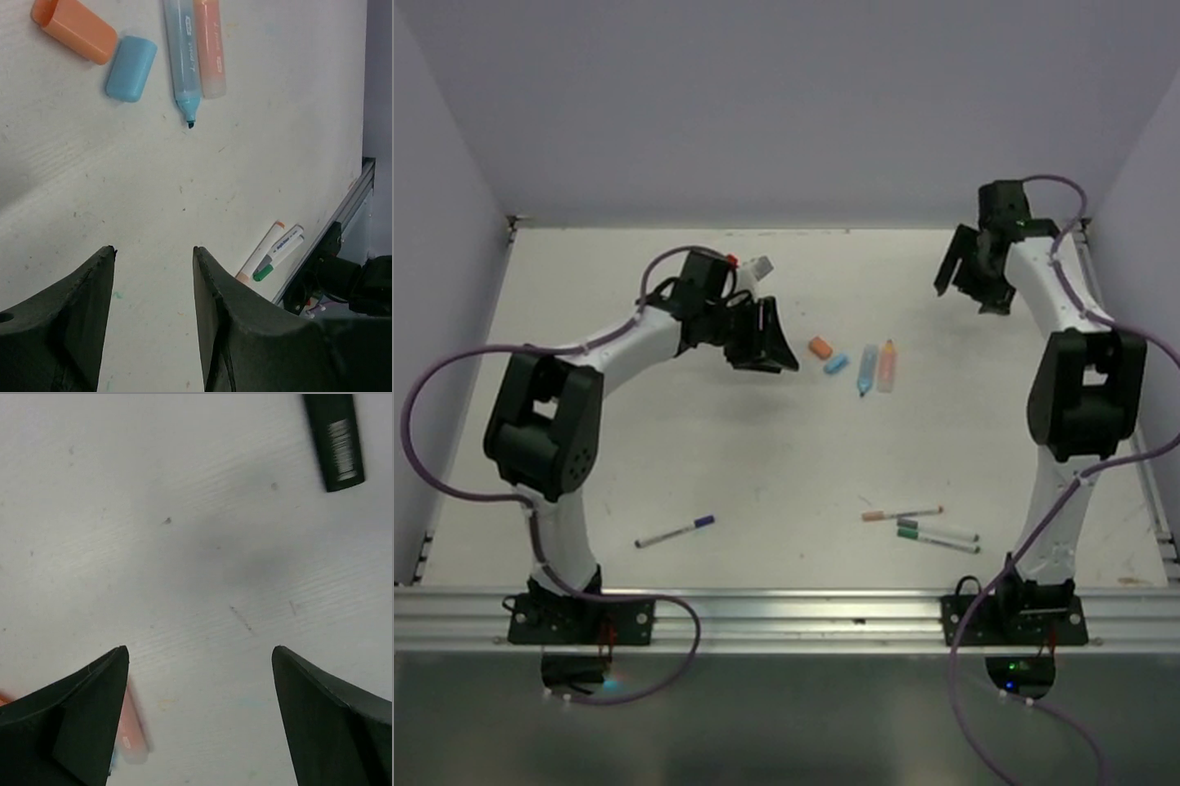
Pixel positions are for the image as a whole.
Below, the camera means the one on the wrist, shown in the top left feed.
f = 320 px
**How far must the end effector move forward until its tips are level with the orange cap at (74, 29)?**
Moving straight along its axis, the tool tip reaches the level of the orange cap at (74, 29) after 10.2 cm.

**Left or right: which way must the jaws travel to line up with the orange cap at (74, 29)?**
Relative to the gripper, the orange cap at (74, 29) is on the left.

